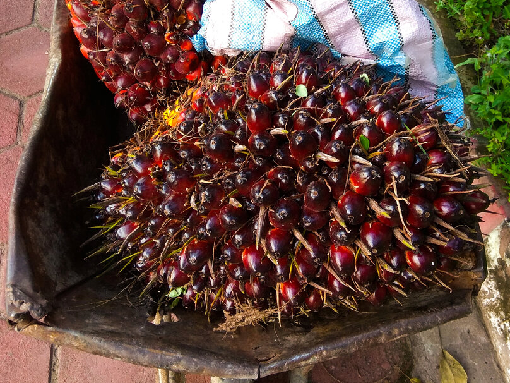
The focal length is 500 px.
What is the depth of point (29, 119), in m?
2.447
